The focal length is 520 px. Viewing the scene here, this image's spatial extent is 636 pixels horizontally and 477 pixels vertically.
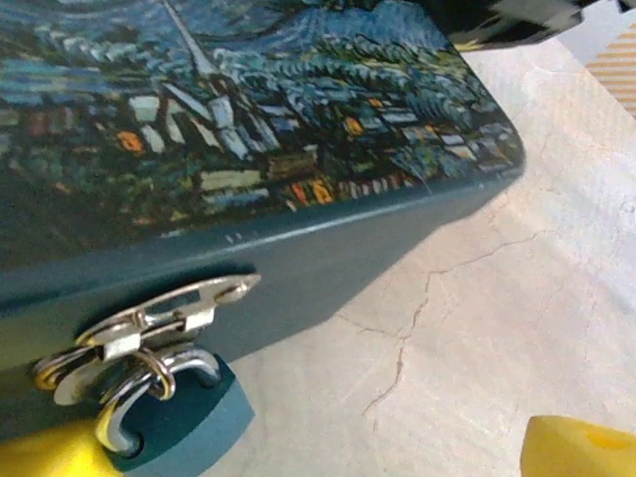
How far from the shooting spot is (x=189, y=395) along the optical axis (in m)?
0.087

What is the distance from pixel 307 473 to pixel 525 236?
170 millimetres

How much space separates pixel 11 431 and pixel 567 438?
3.53 inches

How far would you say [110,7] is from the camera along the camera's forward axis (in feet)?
0.228

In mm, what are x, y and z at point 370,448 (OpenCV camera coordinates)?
(14, 57, 137)

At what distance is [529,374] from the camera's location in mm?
191

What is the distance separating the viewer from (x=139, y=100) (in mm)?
64

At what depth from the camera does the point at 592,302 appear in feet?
0.809

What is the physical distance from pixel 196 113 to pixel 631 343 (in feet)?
0.826

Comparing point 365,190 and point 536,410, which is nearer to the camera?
point 365,190

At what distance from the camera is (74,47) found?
2.48 inches

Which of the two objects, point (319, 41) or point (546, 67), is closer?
point (319, 41)

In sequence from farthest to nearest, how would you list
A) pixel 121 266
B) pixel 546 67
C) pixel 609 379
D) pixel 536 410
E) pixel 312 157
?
pixel 546 67 > pixel 609 379 > pixel 536 410 > pixel 312 157 > pixel 121 266

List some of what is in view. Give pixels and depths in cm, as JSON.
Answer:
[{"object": "painted box", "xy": [167, 131], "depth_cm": 6.4}]

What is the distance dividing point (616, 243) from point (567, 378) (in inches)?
5.34

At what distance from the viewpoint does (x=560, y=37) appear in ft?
1.785

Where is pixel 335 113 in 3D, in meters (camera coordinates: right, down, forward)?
(0.003, -0.020, 0.081)

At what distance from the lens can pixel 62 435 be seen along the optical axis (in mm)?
80
